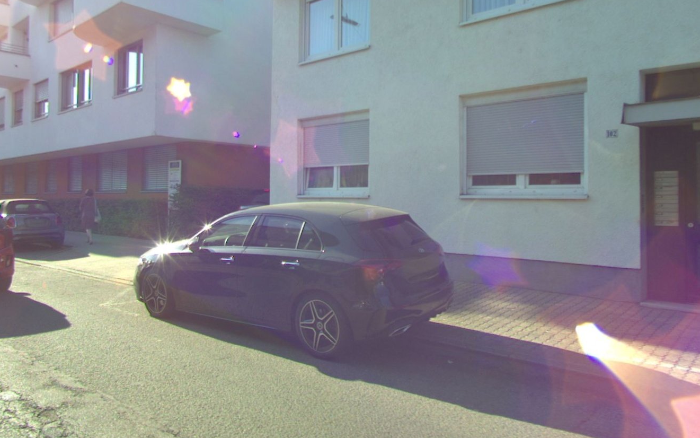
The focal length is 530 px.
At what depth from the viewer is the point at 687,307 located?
6.95 m

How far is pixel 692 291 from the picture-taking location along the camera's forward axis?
6928mm

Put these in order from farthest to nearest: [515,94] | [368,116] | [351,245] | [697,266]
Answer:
[368,116] → [515,94] → [697,266] → [351,245]

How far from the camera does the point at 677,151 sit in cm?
694

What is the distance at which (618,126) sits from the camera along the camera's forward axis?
7094mm

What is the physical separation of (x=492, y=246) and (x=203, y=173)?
11.2m

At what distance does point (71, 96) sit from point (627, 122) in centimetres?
1998

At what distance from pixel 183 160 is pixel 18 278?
9250 millimetres

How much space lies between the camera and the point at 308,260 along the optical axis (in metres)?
6.31

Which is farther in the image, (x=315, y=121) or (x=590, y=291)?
(x=315, y=121)

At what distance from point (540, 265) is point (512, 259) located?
416 mm

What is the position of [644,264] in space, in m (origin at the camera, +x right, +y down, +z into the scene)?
(3.72, 0.54, 6.96)

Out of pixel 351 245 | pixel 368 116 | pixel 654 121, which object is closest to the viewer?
pixel 351 245

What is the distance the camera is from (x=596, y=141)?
23.8 ft

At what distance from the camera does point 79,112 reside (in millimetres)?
18860

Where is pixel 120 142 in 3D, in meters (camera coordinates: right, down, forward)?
(-7.23, -2.33, 16.19)

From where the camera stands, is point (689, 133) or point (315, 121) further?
point (315, 121)

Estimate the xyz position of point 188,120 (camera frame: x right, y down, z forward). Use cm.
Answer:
(-489, -291, 1564)

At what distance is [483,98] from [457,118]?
0.52 m

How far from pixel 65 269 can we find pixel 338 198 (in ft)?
24.6

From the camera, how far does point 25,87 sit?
21.7 meters

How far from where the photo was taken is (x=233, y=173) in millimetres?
17782

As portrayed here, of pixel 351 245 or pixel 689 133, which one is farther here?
pixel 689 133
